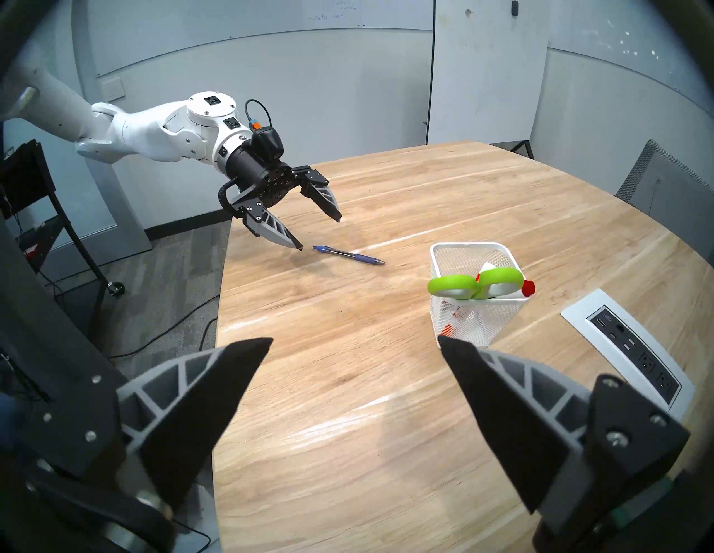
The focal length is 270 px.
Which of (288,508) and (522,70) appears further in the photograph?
(522,70)

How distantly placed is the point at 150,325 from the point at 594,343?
5.760 ft

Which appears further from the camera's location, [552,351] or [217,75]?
[217,75]

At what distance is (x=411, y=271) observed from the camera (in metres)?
0.460

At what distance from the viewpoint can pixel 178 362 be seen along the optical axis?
0.075m

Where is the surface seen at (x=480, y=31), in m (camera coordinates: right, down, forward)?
(0.914, -1.701, 1.620)

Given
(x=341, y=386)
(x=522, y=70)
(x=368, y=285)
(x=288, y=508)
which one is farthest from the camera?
(x=522, y=70)

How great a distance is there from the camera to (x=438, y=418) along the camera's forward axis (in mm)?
279

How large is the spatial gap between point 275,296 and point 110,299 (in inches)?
69.07

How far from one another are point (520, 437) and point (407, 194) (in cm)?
67.2

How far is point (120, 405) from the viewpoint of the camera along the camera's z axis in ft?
0.178

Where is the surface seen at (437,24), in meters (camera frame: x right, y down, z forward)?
(0.552, -1.611, 1.518)

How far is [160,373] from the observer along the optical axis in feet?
0.223

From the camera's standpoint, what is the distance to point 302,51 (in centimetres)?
158.9

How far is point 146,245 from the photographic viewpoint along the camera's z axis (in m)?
1.822

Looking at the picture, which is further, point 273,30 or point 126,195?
point 126,195

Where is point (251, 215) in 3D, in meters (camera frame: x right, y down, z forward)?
(-0.132, -0.070, 0.346)

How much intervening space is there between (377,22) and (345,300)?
6.895 ft

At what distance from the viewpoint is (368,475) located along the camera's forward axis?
0.792 ft

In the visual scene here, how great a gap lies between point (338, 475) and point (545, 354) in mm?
292

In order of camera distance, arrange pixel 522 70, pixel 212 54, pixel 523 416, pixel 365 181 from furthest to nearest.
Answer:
pixel 522 70
pixel 212 54
pixel 365 181
pixel 523 416

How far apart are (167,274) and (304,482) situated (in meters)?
1.821

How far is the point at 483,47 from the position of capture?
1.706 m
